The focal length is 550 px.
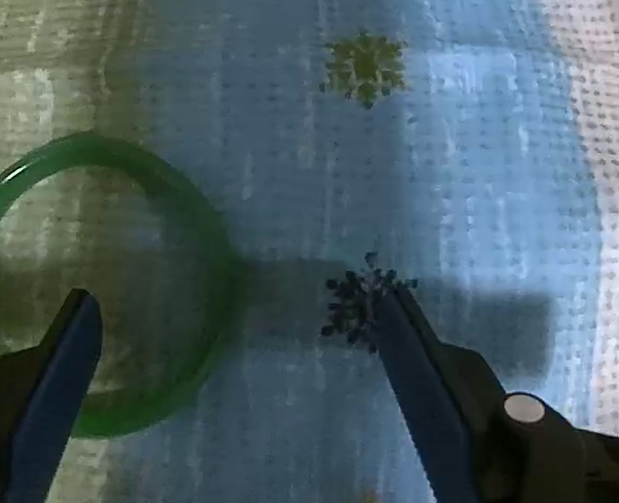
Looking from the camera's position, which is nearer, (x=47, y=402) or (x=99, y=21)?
(x=47, y=402)

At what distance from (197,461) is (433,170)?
89 millimetres

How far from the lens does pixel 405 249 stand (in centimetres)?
13.0

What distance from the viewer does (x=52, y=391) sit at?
86 mm

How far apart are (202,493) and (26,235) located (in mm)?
78

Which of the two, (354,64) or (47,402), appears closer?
(47,402)

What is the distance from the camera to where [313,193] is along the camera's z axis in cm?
13.1

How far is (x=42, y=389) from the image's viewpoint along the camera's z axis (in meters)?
0.08

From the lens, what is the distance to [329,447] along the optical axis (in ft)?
0.40

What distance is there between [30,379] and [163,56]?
92mm

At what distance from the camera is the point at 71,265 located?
12.7 cm

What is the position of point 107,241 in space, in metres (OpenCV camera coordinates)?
(-0.049, -0.002, 0.128)

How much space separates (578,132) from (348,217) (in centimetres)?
6.8

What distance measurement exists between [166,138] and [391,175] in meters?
0.06

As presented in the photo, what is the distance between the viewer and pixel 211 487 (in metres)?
0.12

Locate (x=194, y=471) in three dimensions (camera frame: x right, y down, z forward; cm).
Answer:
(-2.5, 5.2, 12.0)

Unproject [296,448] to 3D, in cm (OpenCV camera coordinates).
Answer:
(-0.2, 4.6, 12.2)

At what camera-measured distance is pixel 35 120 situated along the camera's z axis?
132 mm

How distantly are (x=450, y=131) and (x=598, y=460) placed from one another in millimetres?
87

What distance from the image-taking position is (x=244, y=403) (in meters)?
0.12
